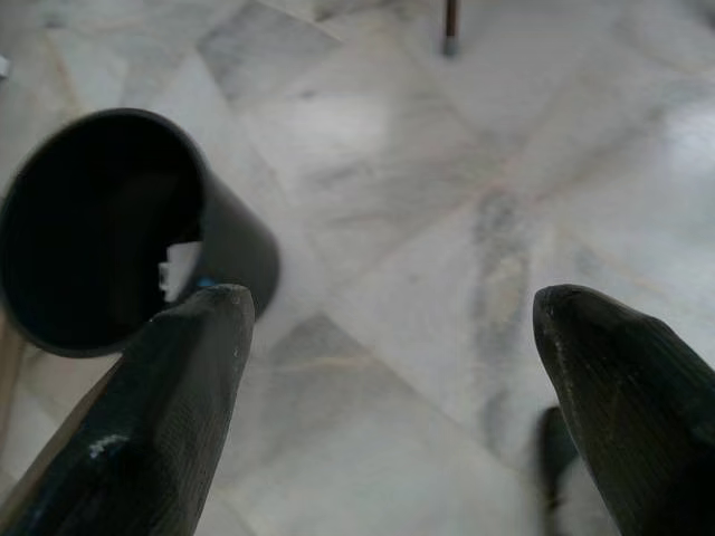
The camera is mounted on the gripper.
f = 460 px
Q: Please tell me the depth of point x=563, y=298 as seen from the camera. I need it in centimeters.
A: about 8.8 cm
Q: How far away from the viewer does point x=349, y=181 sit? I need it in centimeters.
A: about 77.9 cm
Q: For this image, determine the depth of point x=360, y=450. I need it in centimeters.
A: about 67.5 cm
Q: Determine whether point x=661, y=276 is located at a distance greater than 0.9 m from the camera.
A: nope
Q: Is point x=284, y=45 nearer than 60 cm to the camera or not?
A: nope
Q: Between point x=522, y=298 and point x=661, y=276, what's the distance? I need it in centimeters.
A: about 19.4 cm
